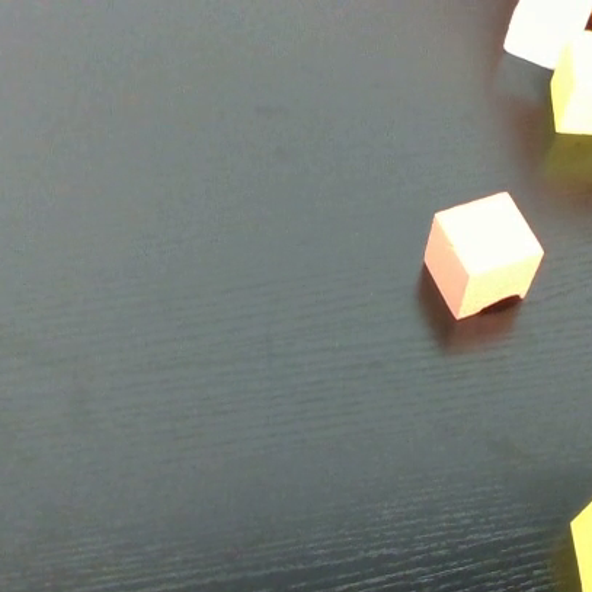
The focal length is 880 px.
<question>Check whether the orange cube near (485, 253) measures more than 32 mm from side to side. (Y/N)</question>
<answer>Y</answer>
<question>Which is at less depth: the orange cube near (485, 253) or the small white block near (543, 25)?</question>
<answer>orange cube</answer>
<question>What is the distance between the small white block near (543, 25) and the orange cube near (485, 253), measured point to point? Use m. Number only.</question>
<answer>0.187</answer>
